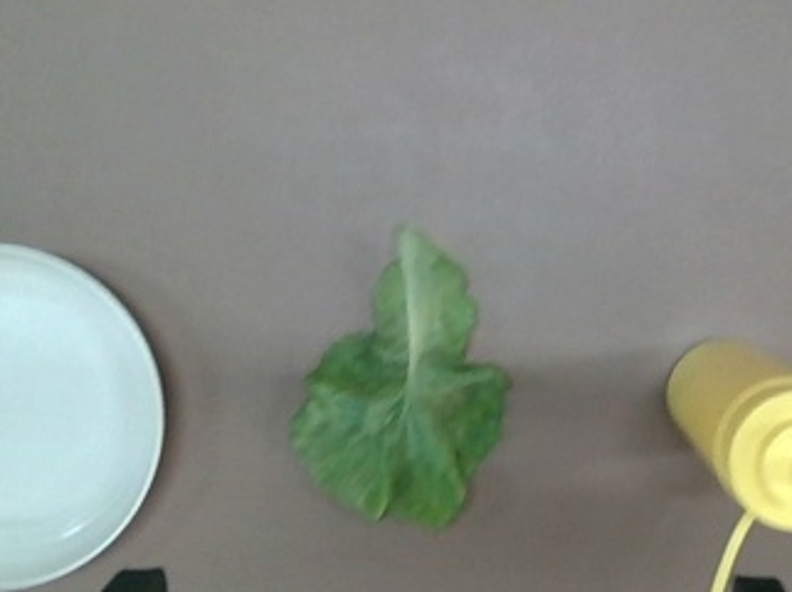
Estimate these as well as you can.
For someone facing the camera, would it be right to tell them the lettuce near (398,398) is on their right compared to the mustard bottle near (773,437)?
Answer:
yes
Which way, left or right in the camera view, would the mustard bottle near (773,437) need to slide to close the horizontal gap with the lettuce near (398,398)?
Answer:
left
